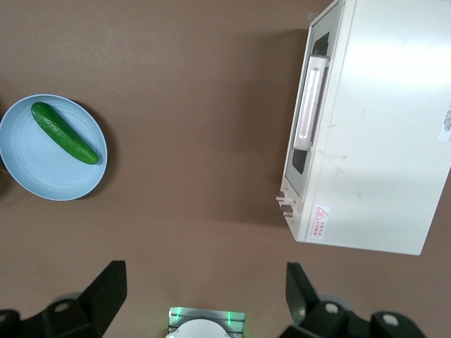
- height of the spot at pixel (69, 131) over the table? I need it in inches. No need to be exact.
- 1 inch
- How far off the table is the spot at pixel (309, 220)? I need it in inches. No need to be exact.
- 8 inches
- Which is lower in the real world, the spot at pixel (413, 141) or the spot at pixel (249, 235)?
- the spot at pixel (249, 235)
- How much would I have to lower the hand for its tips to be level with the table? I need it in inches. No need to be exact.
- 18 inches
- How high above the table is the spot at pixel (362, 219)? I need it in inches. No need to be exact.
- 8 inches
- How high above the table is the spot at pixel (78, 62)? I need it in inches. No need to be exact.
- 0 inches
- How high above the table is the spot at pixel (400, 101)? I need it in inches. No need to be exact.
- 8 inches
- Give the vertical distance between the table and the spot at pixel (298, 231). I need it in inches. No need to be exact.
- 8 inches
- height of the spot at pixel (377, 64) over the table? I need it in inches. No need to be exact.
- 8 inches
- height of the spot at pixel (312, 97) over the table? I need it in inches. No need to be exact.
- 8 inches
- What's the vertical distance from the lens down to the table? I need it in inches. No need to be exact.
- 23 inches
